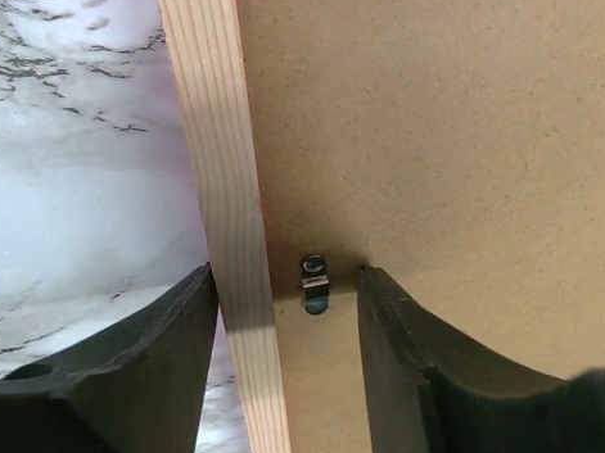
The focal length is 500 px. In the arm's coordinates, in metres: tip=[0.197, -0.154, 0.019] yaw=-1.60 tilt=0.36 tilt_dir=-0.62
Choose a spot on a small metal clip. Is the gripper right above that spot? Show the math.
Small metal clip: at (314, 267)
Spot straight below the gripper: (289, 271)
Error right in the picture ~ 0.008 m
Error up in the picture ~ 0.001 m
Picture right, in the arm's axes = (cos(yaw), sin(yaw)) = (cos(-1.60), sin(-1.60)) = (-0.029, -1.000)
Picture up, in the arm's axes = (-sin(yaw), cos(yaw)) = (1.000, -0.029)
Move = error right * picture right + error up * picture up = 0.008 * (-0.029, -1.000) + 0.001 * (1.000, -0.029) = (0.001, -0.008) m
Target = tip + move = (0.197, -0.154) + (0.001, -0.008) = (0.198, -0.162) m
Length of the move = sqrt(0.001**2 + (-0.008)**2) = 0.008 m
Lined up (within 0.02 m)? 0.008 < 0.02, so yes
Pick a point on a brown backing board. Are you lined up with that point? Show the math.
Brown backing board: at (482, 81)
Spot straight below the gripper: (289, 271)
Error right in the picture ~ 0.052 m
Error up in the picture ~ 0.056 m
Picture right, in the arm's axes = (cos(yaw), sin(yaw)) = (cos(-1.60), sin(-1.60)) = (-0.029, -1.000)
Picture up, in the arm's axes = (-sin(yaw), cos(yaw)) = (1.000, -0.029)
Move = error right * picture right + error up * picture up = 0.052 * (-0.029, -1.000) + 0.056 * (1.000, -0.029) = (0.054, -0.054) m
Target = tip + move = (0.197, -0.154) + (0.054, -0.054) = (0.251, -0.208) m
Length of the move = sqrt(0.054**2 + (-0.054)**2) = 0.076 m
Lined up (within 0.02 m)? 0.076 >= 0.02, so no
